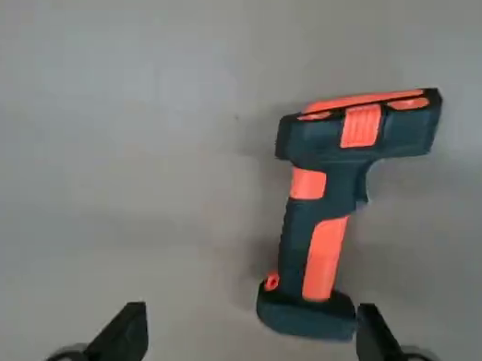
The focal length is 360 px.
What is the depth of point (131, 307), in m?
0.130
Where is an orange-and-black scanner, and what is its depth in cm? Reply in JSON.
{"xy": [331, 141], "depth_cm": 21.5}
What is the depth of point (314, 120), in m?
0.213
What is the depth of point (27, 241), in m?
0.286
